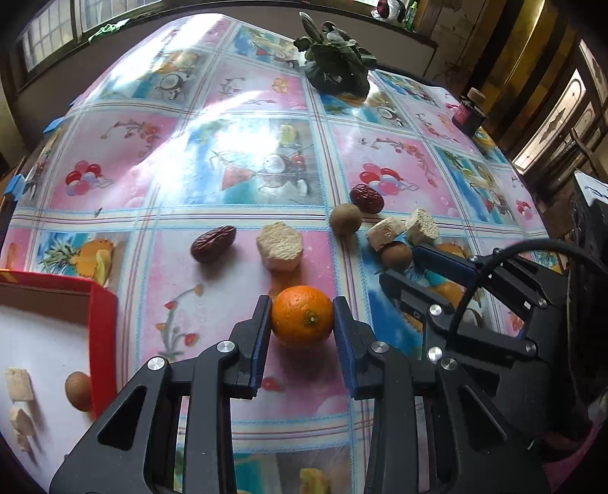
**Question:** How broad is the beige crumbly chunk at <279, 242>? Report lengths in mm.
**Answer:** I'd estimate 27 millimeters.

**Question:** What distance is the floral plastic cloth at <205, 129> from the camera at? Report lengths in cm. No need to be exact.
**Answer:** It's roughly 21 centimeters from the lens.

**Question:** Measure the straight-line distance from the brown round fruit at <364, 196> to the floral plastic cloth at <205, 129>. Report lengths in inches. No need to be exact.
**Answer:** Around 7 inches.

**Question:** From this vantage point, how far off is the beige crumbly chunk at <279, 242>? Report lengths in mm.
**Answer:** Maybe 140 millimeters.

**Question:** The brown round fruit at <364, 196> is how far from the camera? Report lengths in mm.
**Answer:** That's 171 millimeters.

